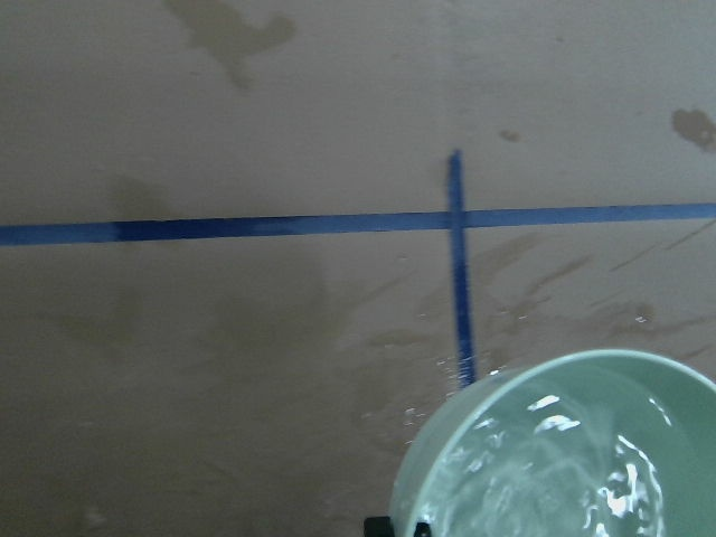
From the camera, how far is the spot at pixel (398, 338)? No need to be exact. Around 29 centimeters.
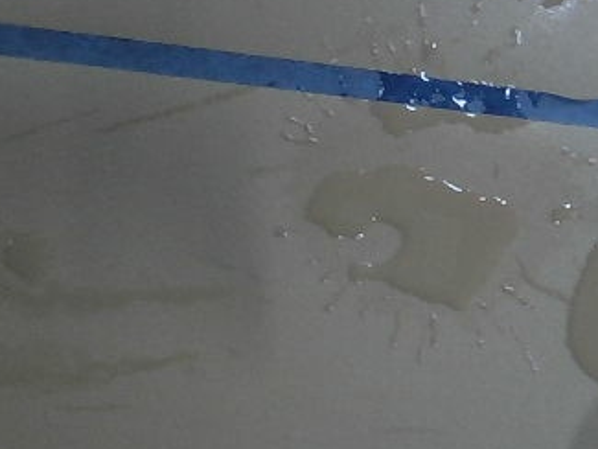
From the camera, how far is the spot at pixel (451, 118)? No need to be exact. Around 29 centimeters.
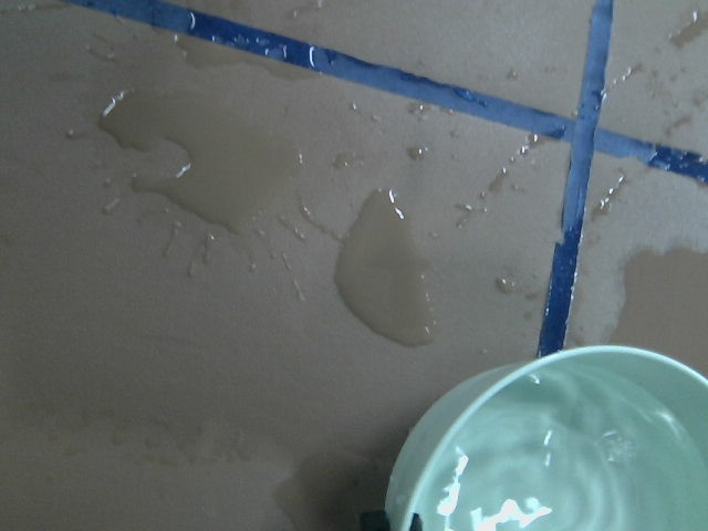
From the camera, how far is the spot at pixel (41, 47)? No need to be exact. Around 18 centimeters.
